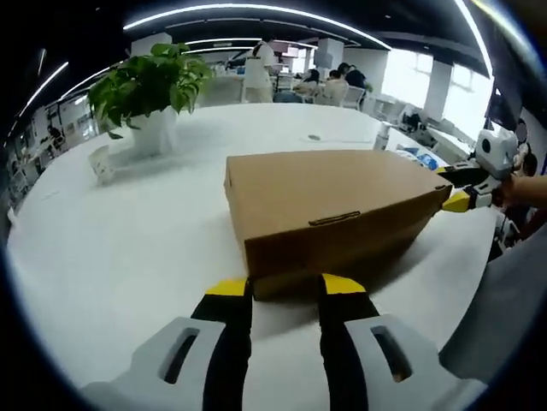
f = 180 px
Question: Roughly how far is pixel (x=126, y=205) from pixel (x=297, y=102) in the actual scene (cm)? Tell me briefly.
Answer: Going straight from pixel (x=126, y=205) to pixel (x=297, y=102) covers 301.9 cm.

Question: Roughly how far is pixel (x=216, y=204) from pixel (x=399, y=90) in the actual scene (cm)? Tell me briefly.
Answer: Going straight from pixel (x=216, y=204) to pixel (x=399, y=90) covers 599.1 cm.

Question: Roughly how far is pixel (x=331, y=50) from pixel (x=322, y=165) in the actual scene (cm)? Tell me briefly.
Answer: Going straight from pixel (x=331, y=50) to pixel (x=322, y=165) covers 726.1 cm.

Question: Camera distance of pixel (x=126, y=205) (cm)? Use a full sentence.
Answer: From the look of it, pixel (x=126, y=205) is 25.4 cm from the camera.

